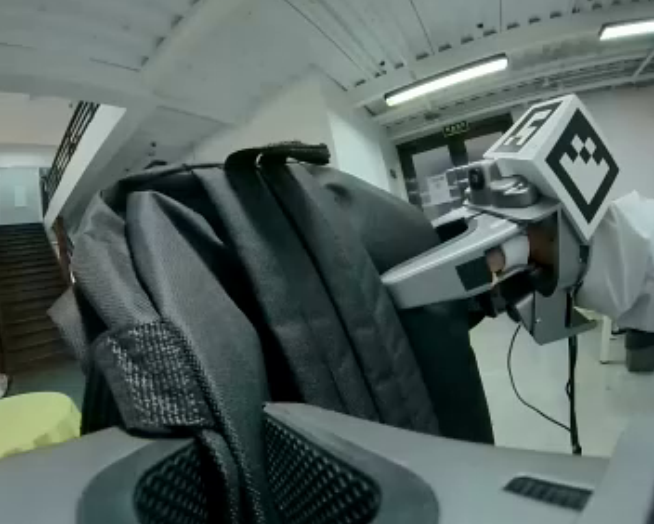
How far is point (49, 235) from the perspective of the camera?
4.109 m

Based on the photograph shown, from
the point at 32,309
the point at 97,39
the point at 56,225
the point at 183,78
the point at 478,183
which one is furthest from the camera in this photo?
the point at 56,225

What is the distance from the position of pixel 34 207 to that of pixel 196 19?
6.295 meters

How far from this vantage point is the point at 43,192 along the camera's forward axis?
4274mm

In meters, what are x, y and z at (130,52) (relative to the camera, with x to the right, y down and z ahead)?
(-1.359, -1.602, 1.459)

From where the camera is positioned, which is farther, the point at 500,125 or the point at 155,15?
the point at 500,125

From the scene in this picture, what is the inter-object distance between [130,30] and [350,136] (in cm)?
216.9

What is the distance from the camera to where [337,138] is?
8.210 ft

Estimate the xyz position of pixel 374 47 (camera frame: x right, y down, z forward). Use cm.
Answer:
(52.9, -197.8, 229.9)

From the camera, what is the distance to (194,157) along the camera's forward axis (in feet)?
10.654

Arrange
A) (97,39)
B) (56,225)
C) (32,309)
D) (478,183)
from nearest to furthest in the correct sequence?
(478,183)
(97,39)
(32,309)
(56,225)

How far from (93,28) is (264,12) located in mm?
1187

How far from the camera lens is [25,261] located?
10.544 feet

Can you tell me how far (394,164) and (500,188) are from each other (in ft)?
14.721

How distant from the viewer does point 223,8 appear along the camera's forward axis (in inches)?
52.24

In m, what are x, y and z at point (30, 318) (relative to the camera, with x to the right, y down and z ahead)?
(-4.038, 0.820, 2.491)

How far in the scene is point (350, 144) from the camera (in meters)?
2.769

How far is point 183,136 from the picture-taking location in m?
2.978

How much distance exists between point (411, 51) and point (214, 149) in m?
2.416

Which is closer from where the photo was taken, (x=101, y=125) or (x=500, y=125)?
(x=101, y=125)

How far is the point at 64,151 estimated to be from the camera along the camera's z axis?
129.56 inches

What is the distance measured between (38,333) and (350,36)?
16.302ft
